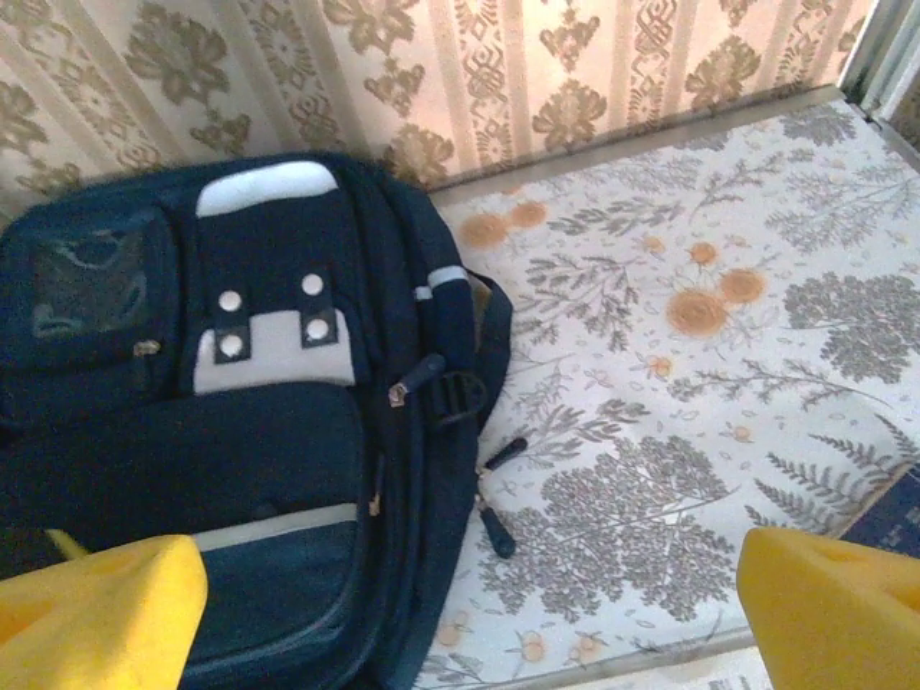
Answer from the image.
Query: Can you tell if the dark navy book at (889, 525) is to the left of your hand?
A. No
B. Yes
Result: A.
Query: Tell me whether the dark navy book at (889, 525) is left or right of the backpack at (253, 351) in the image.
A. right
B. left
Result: A.
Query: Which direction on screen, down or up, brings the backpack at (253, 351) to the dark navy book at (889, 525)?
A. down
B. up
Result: A.
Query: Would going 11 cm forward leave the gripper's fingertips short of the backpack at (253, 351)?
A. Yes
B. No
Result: A.
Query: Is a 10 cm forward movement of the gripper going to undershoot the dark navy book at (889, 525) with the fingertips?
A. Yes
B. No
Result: A.
